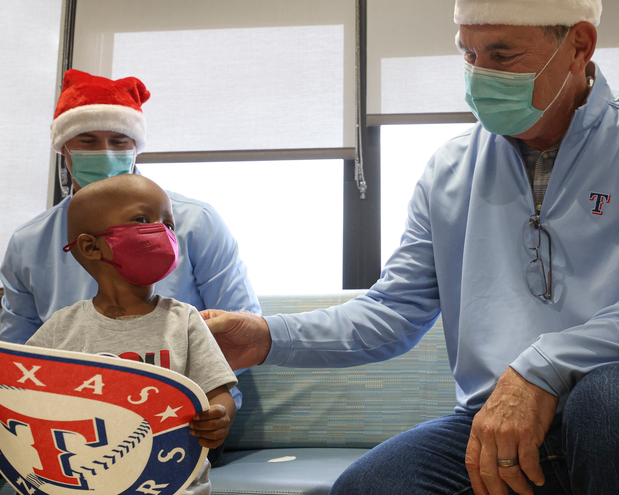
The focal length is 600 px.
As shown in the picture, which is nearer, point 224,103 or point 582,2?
point 582,2

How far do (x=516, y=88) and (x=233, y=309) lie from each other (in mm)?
978

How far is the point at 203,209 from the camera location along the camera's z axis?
1883mm

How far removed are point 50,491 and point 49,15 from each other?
2.84m

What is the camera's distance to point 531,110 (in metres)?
1.32

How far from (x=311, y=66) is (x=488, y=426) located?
223cm

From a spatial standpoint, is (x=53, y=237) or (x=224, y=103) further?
(x=224, y=103)

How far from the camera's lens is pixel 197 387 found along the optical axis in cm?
79

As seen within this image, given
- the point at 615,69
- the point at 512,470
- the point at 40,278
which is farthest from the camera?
the point at 615,69

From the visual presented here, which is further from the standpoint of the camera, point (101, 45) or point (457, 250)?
point (101, 45)

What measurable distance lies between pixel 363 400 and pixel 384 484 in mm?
797

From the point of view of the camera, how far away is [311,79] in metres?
2.82

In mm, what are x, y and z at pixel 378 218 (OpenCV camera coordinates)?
(319, -133, 2777)

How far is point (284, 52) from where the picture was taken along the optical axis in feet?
9.45

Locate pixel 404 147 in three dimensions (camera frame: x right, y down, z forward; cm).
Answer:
(44, -47, 282)

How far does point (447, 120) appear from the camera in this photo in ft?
8.84

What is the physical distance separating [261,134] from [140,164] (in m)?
0.61

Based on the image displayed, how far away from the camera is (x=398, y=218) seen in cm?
277

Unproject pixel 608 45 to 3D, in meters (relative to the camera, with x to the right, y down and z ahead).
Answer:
(1.32, -0.89, 2.67)

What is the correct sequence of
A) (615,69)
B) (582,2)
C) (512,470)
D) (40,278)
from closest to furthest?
(512,470)
(582,2)
(40,278)
(615,69)

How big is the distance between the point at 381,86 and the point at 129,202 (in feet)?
6.34

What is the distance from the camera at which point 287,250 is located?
9.12 feet

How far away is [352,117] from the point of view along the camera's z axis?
2773 millimetres
